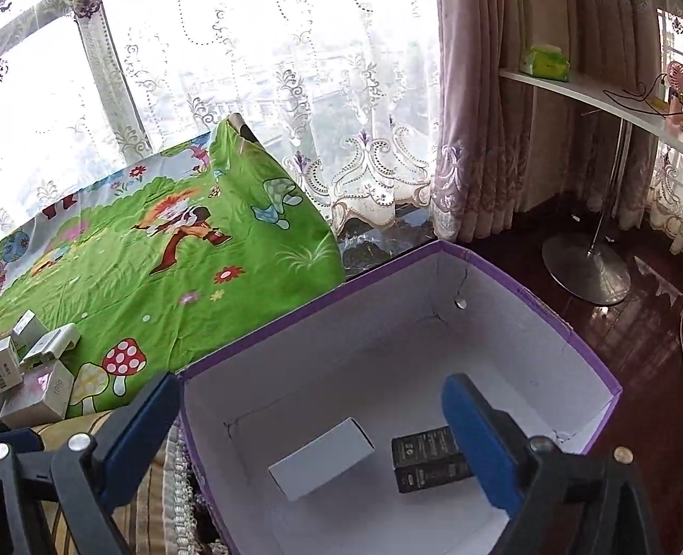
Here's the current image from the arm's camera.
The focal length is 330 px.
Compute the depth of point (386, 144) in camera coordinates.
94.2cm
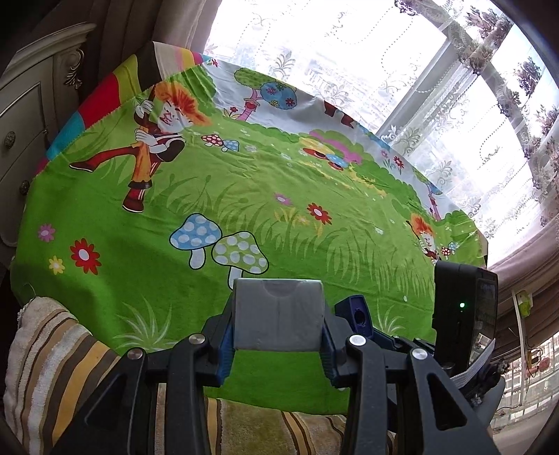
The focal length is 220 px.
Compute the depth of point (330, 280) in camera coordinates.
24.5cm
